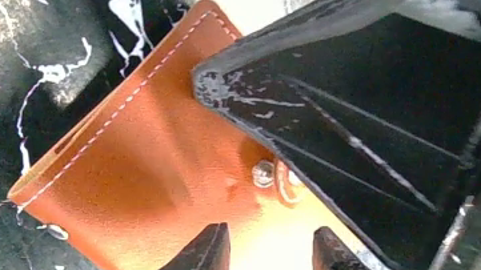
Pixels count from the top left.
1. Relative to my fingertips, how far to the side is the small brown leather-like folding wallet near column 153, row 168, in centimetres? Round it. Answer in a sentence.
Lining my fingers up with the small brown leather-like folding wallet near column 153, row 168 takes a sideways move of 3 centimetres left.
